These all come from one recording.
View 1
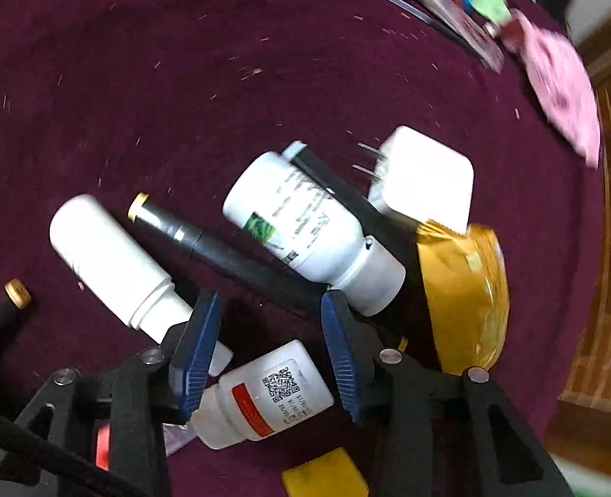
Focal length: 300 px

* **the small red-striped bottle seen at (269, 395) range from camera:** 10.5 centimeters
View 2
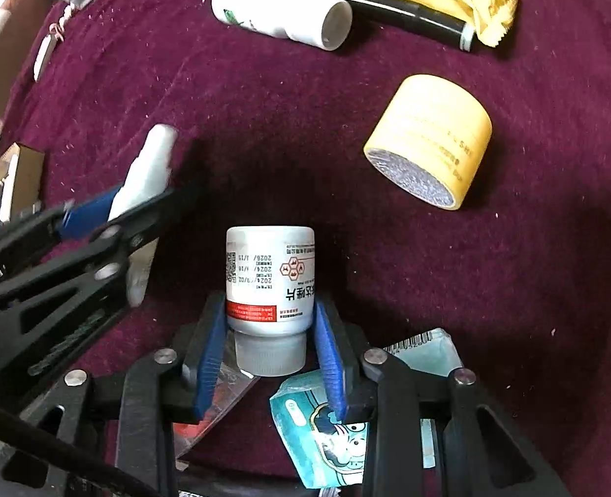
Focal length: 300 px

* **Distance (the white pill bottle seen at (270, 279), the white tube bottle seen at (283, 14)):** 12.4 centimeters
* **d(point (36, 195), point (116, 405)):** 30.8 centimeters
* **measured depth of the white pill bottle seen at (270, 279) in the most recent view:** 10.5 centimeters
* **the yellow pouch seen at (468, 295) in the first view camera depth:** 11.7 centimeters
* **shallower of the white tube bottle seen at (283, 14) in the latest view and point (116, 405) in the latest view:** Point (116, 405) in the latest view
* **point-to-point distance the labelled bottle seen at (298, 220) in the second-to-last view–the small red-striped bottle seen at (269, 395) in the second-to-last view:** 6.6 centimeters
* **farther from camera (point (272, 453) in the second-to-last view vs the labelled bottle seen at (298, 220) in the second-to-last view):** Point (272, 453) in the second-to-last view
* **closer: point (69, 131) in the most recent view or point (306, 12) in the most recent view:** Point (306, 12) in the most recent view
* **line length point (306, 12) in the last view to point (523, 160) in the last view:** 11.8 centimeters
